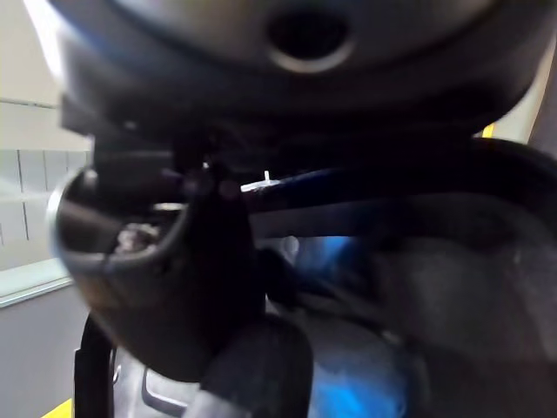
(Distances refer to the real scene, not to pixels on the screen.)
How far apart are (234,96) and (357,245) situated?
0.325 ft

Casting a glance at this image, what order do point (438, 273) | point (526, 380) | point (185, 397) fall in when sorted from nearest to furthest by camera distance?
point (526, 380), point (438, 273), point (185, 397)

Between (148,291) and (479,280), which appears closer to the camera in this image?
(148,291)

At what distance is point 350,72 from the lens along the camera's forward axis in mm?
39

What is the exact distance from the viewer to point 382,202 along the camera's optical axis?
0.386ft

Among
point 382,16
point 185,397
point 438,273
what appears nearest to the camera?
point 382,16

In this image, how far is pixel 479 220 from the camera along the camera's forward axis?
114 mm

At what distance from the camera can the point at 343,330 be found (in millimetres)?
117

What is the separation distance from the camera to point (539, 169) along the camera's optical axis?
62mm

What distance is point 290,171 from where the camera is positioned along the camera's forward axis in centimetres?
7.2

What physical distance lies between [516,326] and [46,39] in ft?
0.499

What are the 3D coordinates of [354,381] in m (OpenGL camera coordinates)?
(0.028, -0.065, -0.102)

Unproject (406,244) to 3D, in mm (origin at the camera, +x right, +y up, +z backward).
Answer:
(58, -15, -125)

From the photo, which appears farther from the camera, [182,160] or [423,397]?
[423,397]

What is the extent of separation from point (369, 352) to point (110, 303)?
10.0cm

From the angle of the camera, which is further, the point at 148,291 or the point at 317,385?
the point at 317,385

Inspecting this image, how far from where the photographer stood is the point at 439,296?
0.339 feet

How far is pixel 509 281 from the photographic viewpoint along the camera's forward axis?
0.251 feet

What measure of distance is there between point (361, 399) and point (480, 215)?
0.297 ft

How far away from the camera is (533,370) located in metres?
0.071

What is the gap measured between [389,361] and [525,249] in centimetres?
6.3

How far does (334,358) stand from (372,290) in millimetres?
36

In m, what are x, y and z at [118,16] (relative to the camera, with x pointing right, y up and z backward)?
(-0.028, 0.034, -0.044)
